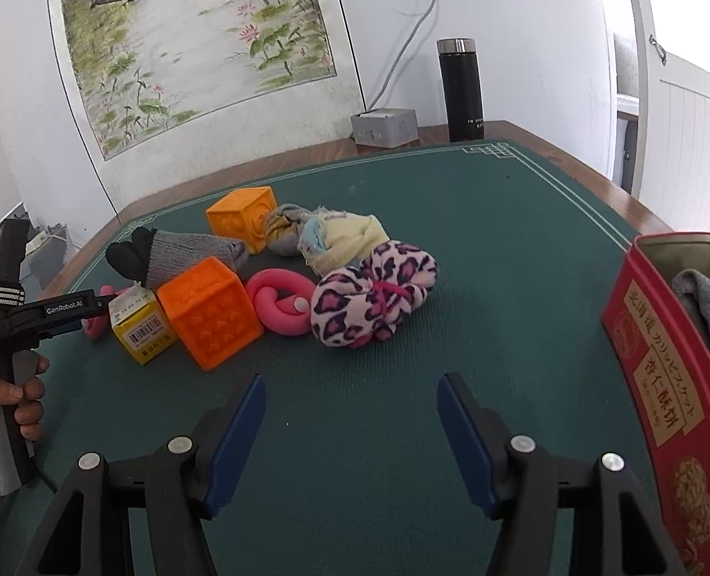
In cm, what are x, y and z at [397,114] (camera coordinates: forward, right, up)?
(53.1, 7.6, 30.6)

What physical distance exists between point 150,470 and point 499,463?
0.085 meters

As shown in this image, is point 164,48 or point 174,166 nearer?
point 164,48

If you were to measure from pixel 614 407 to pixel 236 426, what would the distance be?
0.184 m

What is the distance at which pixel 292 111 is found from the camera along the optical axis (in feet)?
2.131

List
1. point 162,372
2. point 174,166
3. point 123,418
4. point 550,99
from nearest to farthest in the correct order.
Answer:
point 123,418, point 162,372, point 550,99, point 174,166

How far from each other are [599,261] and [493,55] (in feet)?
1.973

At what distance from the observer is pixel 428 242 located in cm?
28.9

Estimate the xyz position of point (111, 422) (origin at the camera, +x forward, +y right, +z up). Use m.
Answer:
(0.187, -0.183, -0.101)

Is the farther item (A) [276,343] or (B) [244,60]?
(B) [244,60]

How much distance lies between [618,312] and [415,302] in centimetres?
13.3

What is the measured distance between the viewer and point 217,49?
1.790 ft

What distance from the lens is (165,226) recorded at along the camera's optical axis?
1.582 feet

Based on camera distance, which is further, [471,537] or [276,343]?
[276,343]

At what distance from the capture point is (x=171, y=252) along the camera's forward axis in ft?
0.769

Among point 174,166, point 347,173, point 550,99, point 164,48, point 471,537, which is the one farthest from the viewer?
point 174,166

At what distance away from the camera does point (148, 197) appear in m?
0.728

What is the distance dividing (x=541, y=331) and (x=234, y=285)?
0.651 feet

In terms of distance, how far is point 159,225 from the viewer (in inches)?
19.65

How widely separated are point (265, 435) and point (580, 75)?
0.931m

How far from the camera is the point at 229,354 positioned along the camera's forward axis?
0.724ft

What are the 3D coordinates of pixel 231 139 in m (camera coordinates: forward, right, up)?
(0.680, -0.284, 0.343)

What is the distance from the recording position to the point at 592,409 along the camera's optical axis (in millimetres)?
138
